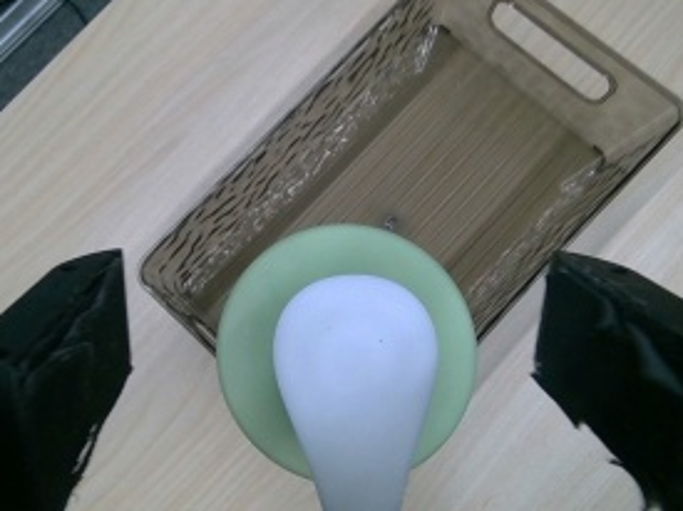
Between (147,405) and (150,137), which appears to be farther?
(150,137)

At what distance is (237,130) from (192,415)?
193 millimetres

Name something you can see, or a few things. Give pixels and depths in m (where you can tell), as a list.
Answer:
- bottle (257, 316)
- bin (555, 68): 0.371 m

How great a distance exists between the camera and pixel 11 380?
0.06 meters

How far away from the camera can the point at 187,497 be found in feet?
1.09

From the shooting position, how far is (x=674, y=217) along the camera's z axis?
1.188 ft

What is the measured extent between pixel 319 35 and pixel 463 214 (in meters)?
0.16

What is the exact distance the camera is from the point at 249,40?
378 mm

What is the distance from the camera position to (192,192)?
36.1cm

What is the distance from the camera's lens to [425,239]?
1.171ft

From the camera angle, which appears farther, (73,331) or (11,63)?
(11,63)

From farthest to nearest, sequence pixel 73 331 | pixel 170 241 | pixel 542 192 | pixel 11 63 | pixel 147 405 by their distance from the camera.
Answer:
pixel 11 63, pixel 542 192, pixel 147 405, pixel 170 241, pixel 73 331

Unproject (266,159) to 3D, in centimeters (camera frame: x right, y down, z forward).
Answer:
(-4.4, -5.5, 30.9)

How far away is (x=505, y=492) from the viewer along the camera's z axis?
0.34m

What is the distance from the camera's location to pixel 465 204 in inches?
14.20

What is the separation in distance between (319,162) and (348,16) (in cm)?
11.1

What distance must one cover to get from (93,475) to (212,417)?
8.6cm

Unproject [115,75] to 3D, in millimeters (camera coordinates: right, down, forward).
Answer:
(-163, -130, 373)
